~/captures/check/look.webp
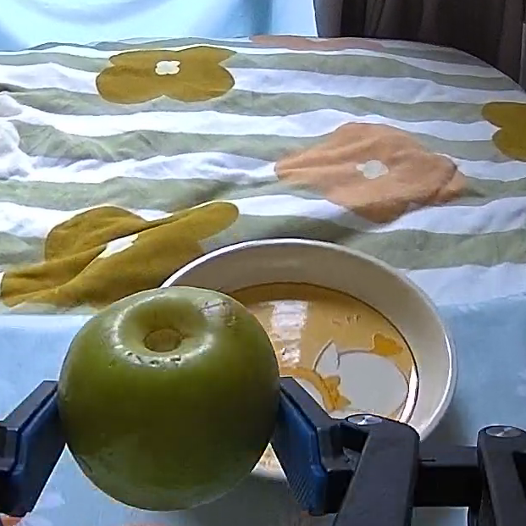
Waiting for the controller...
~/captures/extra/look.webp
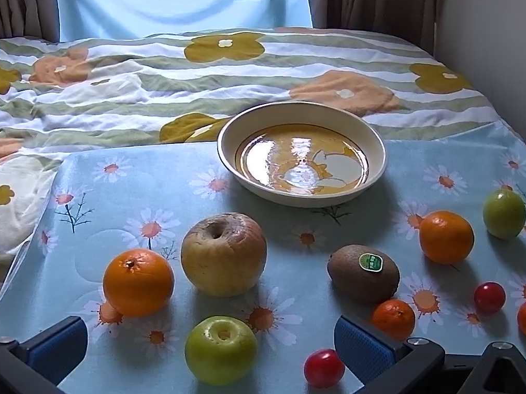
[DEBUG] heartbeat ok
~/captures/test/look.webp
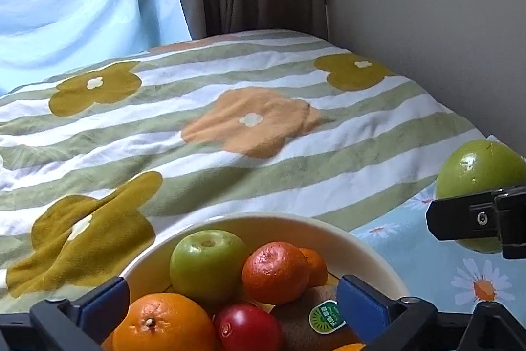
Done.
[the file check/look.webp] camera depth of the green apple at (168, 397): 11.8 centimeters
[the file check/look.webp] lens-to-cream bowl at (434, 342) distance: 38.1 centimeters
